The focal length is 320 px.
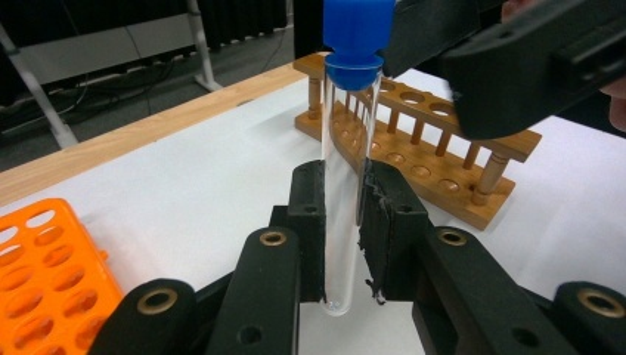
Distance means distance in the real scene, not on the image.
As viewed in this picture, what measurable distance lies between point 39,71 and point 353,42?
1.741 m

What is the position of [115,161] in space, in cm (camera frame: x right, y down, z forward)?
(-21.7, -1.8, 35.1)

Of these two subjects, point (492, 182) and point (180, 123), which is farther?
point (180, 123)

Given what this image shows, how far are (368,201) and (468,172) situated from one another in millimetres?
273

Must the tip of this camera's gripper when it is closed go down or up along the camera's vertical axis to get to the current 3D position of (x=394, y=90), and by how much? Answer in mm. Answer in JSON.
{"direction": "up", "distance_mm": 88}

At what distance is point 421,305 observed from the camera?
0.075 m

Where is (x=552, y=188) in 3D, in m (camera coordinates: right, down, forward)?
(0.244, 0.011, 0.323)

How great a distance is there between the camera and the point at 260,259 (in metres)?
0.065

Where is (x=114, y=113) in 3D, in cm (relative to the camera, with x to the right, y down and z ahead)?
(-102.0, -33.2, 163.5)

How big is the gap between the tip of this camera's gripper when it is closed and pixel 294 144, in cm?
27.0

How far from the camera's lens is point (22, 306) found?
18.0 cm

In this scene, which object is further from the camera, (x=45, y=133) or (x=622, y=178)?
(x=45, y=133)

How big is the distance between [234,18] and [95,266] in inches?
92.22

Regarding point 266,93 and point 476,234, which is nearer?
point 476,234

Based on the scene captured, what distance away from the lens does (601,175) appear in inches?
13.36

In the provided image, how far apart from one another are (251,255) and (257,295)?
0.012 m

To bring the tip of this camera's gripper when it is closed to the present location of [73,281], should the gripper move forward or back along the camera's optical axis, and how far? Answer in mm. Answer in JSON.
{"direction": "forward", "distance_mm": 81}

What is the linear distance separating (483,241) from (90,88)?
7.104 ft

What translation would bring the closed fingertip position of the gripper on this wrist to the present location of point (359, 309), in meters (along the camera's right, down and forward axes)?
(0.024, 0.087, 0.115)

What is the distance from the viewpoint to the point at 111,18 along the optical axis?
1.633 meters

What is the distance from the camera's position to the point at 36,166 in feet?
1.233

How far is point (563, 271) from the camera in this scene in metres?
0.253

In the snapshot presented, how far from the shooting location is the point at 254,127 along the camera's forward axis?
403mm

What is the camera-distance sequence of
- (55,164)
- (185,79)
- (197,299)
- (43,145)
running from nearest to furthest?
(197,299), (55,164), (43,145), (185,79)

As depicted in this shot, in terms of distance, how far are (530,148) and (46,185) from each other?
0.470m

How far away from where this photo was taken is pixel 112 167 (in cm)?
34.4

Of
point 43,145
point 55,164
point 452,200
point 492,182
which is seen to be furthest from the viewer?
point 43,145
